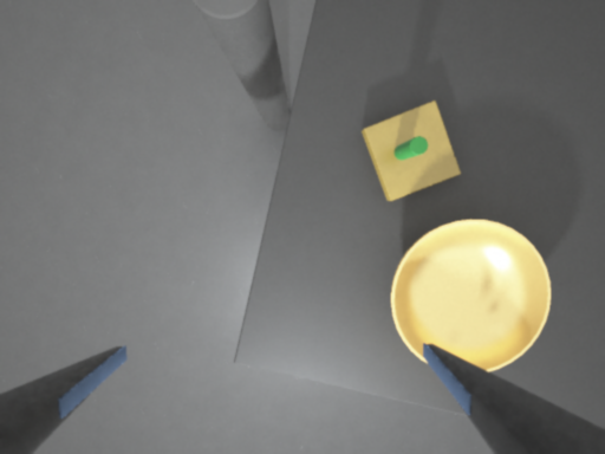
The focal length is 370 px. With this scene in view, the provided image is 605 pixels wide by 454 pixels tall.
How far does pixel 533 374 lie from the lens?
0.485 m

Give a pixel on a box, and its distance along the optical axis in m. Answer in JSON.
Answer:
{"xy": [417, 168], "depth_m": 0.439}

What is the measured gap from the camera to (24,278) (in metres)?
1.285

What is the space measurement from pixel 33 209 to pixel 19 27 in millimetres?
596

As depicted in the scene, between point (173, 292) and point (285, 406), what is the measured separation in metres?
0.573

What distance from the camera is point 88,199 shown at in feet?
4.120

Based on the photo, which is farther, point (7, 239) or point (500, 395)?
point (7, 239)

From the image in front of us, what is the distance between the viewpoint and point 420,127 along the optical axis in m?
0.434

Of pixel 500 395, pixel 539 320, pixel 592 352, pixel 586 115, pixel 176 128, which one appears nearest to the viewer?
pixel 500 395

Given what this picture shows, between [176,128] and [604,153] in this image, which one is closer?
[604,153]

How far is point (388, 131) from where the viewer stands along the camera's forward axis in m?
0.435

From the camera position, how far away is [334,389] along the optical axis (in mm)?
1318

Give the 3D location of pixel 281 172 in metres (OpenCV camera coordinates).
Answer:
(-0.026, -0.069, 0.461)

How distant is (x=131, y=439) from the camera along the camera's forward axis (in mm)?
1341

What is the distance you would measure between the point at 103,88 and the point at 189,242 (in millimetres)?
586

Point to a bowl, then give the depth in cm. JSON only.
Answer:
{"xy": [472, 293], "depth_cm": 47.1}

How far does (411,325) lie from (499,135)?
26.0 cm

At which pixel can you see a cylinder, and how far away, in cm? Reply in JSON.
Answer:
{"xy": [411, 148], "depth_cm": 37.0}

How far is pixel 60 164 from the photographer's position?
124.5 centimetres

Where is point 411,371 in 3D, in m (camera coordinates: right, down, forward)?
(0.145, 0.192, 0.486)
